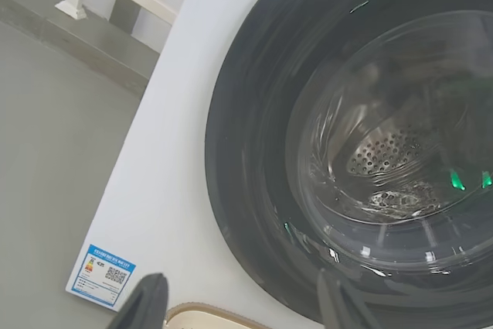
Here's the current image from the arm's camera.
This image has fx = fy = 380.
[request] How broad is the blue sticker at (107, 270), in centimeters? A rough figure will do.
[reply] Approximately 6 centimeters.
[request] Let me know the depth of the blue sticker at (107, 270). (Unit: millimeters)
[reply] Approximately 534 millimeters.
